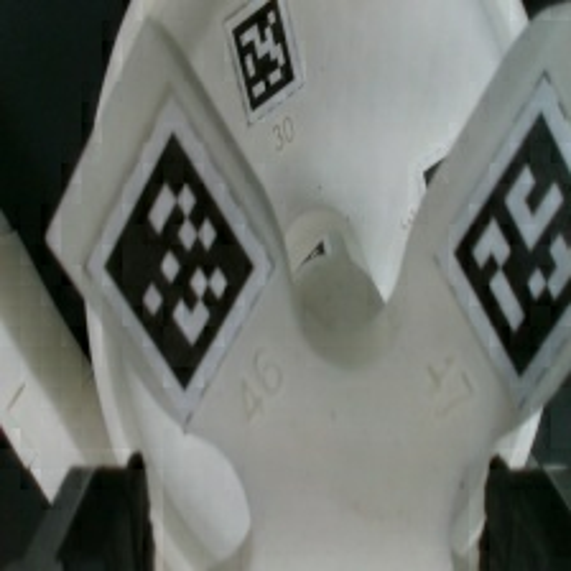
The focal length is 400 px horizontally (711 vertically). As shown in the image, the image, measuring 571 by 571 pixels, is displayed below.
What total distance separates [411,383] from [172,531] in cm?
15.3

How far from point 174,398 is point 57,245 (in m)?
0.026

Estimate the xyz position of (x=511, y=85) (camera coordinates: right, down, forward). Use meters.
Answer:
(0.038, -0.019, 0.070)

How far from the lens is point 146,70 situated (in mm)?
69

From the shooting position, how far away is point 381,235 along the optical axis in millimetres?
180

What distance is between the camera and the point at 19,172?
0.593ft

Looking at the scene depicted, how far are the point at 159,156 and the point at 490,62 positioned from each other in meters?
0.150

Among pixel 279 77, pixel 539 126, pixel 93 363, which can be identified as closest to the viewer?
pixel 539 126

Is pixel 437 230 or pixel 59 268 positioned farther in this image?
pixel 59 268

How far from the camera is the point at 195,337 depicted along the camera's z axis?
7.5 centimetres

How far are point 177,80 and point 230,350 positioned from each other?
1.13 inches

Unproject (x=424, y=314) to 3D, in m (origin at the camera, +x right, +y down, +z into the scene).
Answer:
(0.025, 0.003, 0.074)

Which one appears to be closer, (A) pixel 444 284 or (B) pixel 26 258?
(A) pixel 444 284

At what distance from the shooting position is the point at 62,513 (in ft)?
0.227

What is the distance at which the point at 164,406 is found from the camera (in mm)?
77

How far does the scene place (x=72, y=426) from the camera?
17.3 centimetres

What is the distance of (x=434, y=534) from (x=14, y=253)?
0.577 feet

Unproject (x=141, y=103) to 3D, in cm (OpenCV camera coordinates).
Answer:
(-2.6, -1.7, 7.0)

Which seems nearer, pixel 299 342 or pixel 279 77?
pixel 299 342

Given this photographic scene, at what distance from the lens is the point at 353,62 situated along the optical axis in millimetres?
170

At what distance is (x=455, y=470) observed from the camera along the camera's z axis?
0.257 ft

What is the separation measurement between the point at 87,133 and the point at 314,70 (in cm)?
10.1

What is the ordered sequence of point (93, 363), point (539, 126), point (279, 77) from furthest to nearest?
point (93, 363) > point (279, 77) > point (539, 126)
